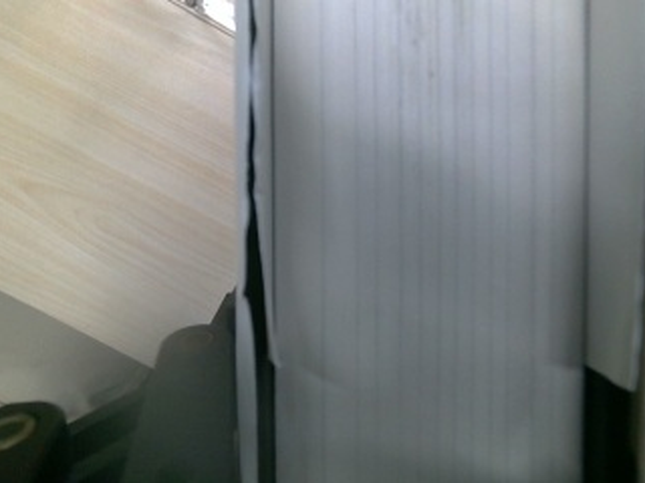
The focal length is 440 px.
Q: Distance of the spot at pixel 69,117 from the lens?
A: 28 centimeters
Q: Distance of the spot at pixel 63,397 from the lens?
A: 39 centimeters
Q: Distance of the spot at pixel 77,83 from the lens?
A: 28 centimeters
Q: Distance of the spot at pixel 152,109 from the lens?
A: 28 centimeters
